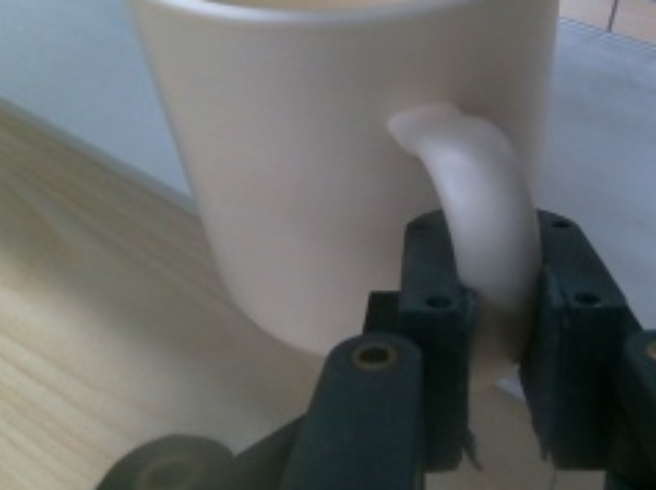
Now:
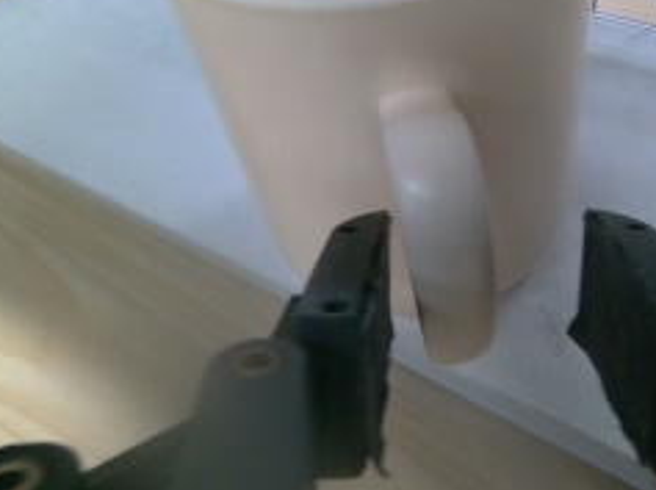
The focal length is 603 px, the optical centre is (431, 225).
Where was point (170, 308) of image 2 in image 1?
[145, 249]
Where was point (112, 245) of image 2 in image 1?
[94, 192]
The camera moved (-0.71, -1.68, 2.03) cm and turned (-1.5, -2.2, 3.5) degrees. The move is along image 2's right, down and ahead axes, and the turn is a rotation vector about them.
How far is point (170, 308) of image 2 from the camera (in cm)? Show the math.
Same point in image 1: (145, 249)
Lens distortion: small
Corrected for the turn = (145, 249) rotated by (1.5, 2.2, -3.5) degrees = (175, 249)
Shift in y = 249 - 308 = -59 px
Pixels from centre = 249 - 225 = 24 px
Depth = (focal length * move down - pixels from centre * move ahead) / shift = (603 * (-1.68) - 24 * 2.03) / (-59) = (-1013.04 - 48.72) / (-59) = -1061.76 / (-59) = 18.0 cm
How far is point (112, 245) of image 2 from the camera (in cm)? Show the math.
Same point in image 1: (94, 192)
Lens distortion: small
Corrected for the turn = (94, 192) rotated by (1.5, 2.2, -3.5) degrees = (122, 197)
Shift in y = 197 - 245 = -48 px
Pixels from centre = 197 - 225 = -28 px
Depth = (focal length * move down - pixels from centre * move ahead) / shift = (603 * (-1.68) - (-28) * 2.03) / (-48) = (-1013.04 - (-56.84)) / (-48) = -956.2 / (-48) = 19.9 cm
